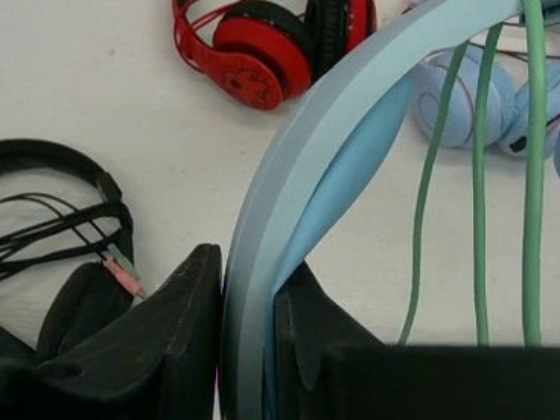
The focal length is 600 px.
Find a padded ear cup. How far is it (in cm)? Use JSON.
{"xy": [260, 29], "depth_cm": 44.0}
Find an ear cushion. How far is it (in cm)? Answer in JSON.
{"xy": [92, 299], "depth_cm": 37.7}
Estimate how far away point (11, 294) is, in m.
0.433
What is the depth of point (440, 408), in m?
0.031
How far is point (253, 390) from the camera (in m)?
0.114
